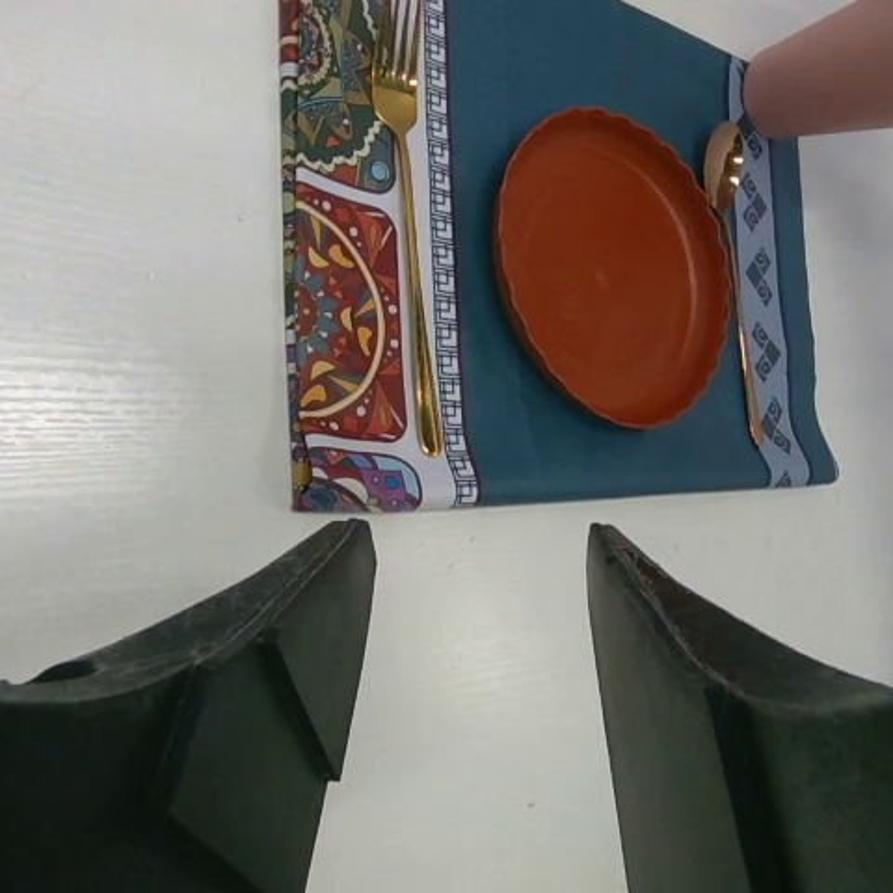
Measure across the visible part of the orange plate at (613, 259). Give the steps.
True size ≈ 17.2 cm
Edge pixels: (613, 116), (613, 421)
Size in the image = 421 - 116 = 305 px
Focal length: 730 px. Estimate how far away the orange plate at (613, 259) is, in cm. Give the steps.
Distance = focal length × true size / size in the image = 730 × 17.2 / 305 = 41.2 cm
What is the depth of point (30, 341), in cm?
24.9
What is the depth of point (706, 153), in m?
0.467
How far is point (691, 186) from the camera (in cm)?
43.4
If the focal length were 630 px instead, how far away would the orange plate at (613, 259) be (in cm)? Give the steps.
Distance = focal length × true size / size in the image = 630 × 17.2 / 305 = 35.5 cm
